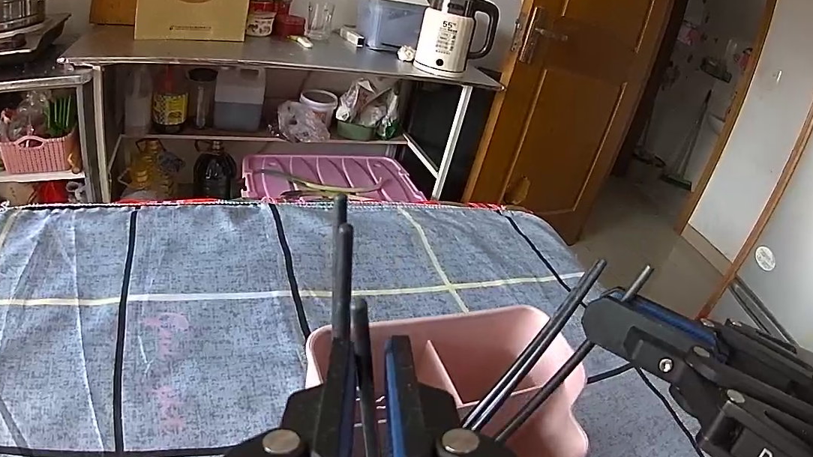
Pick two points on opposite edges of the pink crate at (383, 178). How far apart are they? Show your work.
True span: about 53.4 cm
Edge pixels: (243, 175), (410, 179)
Span in the image = sqrt((410 - 243)^2 + (179 - 175)^2) = 167 px
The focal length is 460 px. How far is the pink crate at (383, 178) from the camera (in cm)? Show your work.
Depth = focal length * true span / span in the image = 460 * 53.4 / 167 = 147.1 cm
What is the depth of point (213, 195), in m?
1.52
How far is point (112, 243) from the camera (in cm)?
42.5
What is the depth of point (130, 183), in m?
1.27
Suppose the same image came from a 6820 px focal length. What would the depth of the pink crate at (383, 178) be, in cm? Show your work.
Depth = focal length * true span / span in the image = 6820 * 53.4 / 167 = 2180.8 cm
